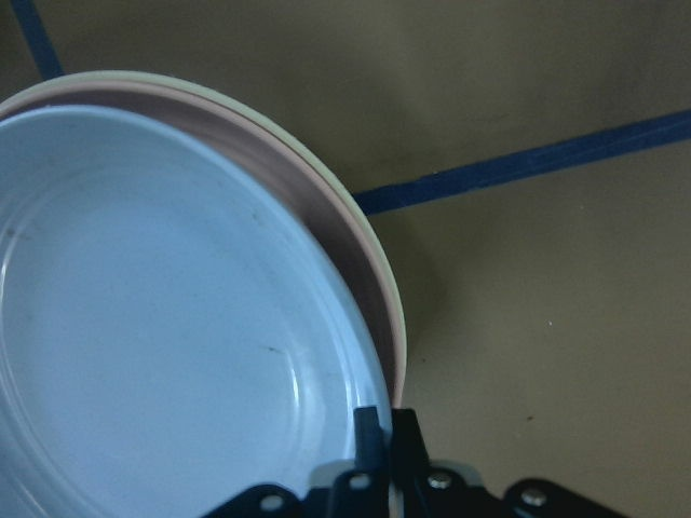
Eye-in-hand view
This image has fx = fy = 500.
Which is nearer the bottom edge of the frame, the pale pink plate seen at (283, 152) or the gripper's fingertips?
The gripper's fingertips

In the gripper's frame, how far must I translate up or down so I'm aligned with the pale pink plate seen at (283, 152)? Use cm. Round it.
9 cm up

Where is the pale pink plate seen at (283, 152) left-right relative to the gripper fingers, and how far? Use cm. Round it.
3 cm to the left

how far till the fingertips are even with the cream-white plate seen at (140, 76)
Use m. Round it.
0.01 m

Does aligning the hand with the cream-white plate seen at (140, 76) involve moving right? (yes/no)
No

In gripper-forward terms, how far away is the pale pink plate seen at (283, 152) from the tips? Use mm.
10 mm

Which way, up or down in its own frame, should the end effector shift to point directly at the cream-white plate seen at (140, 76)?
Up

